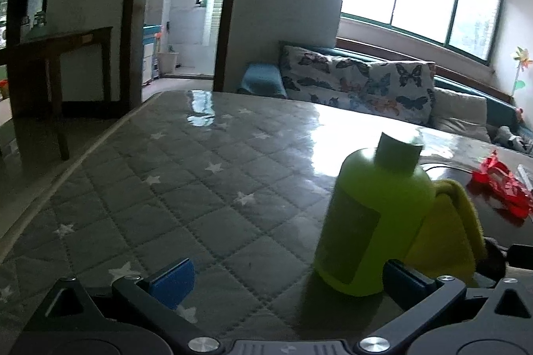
Prompt: Width of the green container at pixel <383, 195> greater than 0.034m? (yes/no)
Response: yes

Prompt: What distance separates the green container at pixel <383, 195> from the camera?
Response: 0.155m

Prompt: the depth at the red ribbon at pixel <517, 192>?
Response: 0.418m

